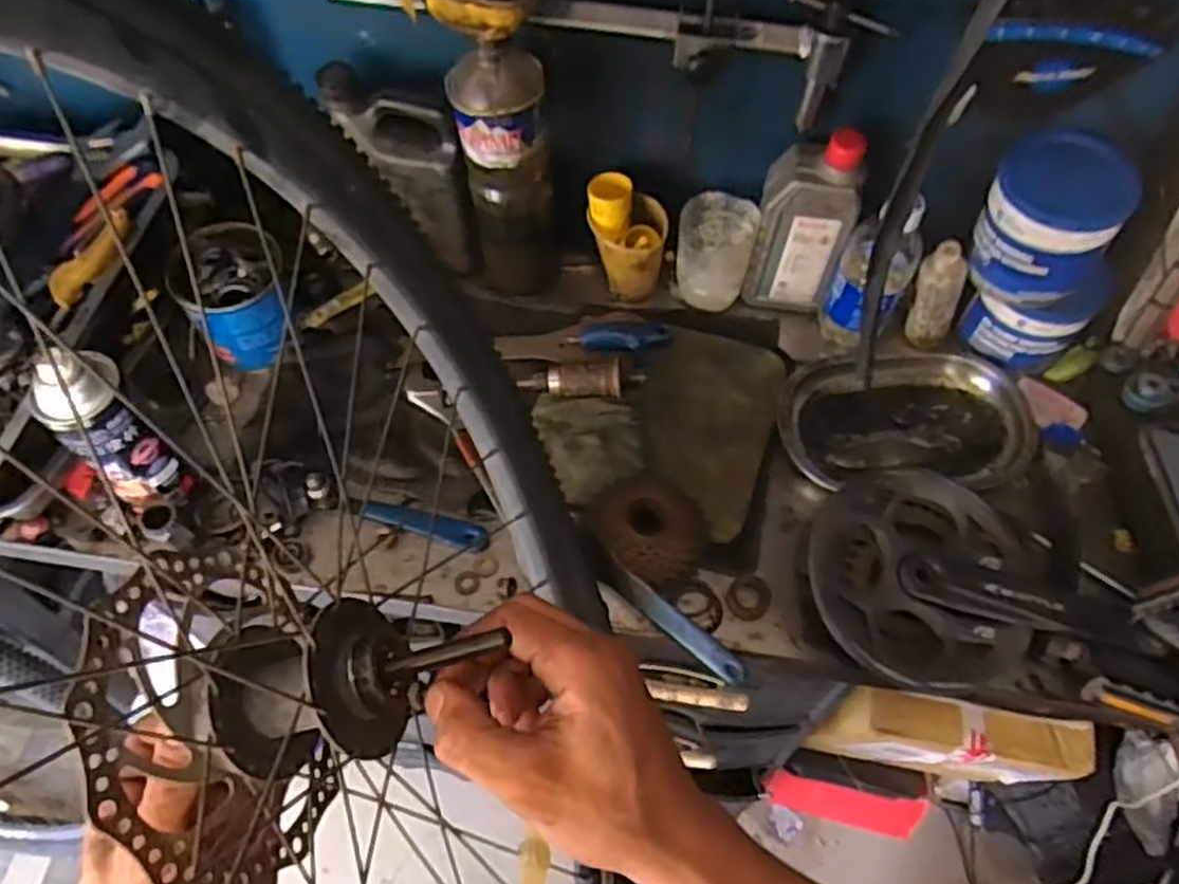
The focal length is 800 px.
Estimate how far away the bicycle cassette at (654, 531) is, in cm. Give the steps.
Opposite edges: (607, 486), (693, 572)
Real size ≈ 10.2 cm
Apparent size = √((693 - 607)² + (572 - 486)²) = 122 px
Distance = focal length · real size / apparent size = 800 · 10.2 / 122 = 66.9 cm
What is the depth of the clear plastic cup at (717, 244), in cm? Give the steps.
Opposite edges: (717, 190), (717, 313)
Real size ≈ 11.7 cm
Apparent size = 313 - 190 = 123 px
Distance = focal length · real size / apparent size = 800 · 11.7 / 123 = 76.1 cm
